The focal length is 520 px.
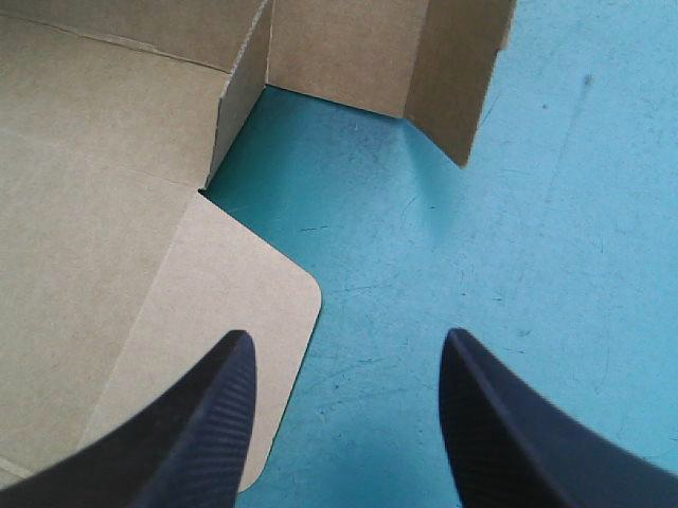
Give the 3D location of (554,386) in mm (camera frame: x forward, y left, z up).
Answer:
(288, -118, -86)

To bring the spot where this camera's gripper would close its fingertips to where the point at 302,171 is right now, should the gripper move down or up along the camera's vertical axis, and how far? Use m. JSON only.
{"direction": "up", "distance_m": 0.070}

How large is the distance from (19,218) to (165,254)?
9.7 centimetres

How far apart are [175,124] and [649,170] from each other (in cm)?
30.9

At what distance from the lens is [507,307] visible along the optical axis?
0.305 m

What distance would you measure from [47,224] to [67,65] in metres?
0.123

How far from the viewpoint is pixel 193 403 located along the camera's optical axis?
0.086 meters

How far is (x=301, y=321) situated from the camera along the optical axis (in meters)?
0.303

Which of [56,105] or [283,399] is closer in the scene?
[283,399]

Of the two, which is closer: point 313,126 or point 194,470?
point 194,470

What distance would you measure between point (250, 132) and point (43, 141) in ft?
0.446

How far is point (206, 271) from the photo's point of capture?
31.7cm

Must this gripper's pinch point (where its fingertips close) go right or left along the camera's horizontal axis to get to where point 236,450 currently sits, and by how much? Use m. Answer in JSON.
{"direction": "left", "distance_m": 0.022}

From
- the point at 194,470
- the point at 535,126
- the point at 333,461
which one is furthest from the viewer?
the point at 535,126

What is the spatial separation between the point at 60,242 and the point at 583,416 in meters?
0.317

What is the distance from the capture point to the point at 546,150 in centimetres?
34.3

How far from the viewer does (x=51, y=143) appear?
0.350m

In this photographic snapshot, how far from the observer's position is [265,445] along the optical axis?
0.913 feet

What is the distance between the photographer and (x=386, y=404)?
0.940 ft

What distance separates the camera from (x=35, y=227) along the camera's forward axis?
328 millimetres

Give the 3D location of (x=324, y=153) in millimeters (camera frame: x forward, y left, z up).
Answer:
(348, 9, 50)

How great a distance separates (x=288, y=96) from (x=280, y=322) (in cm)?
16.0

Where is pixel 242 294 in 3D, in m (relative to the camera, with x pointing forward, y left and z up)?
(0.310, 0.057, -0.039)

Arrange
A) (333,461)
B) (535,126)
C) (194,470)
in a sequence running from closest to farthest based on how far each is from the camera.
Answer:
(194,470) → (333,461) → (535,126)

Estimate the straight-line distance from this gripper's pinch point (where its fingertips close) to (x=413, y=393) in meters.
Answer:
0.180

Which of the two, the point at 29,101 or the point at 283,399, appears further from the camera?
the point at 29,101

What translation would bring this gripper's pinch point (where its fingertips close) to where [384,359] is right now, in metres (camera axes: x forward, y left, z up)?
(0.173, -0.025, -0.041)
